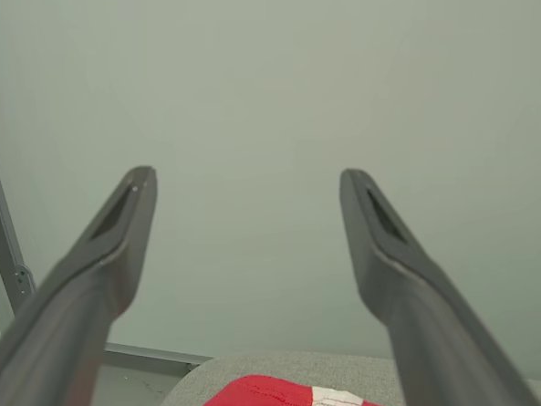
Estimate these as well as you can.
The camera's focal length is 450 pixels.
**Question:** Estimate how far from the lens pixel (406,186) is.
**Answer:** About 599 millimeters

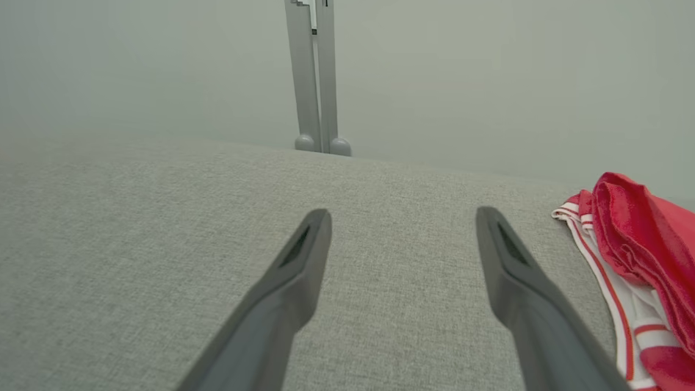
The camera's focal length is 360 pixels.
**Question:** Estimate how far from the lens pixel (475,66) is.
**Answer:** About 563 millimeters

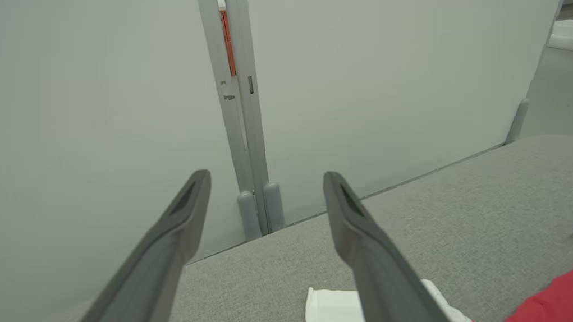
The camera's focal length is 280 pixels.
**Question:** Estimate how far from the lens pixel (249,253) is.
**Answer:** About 340 millimeters

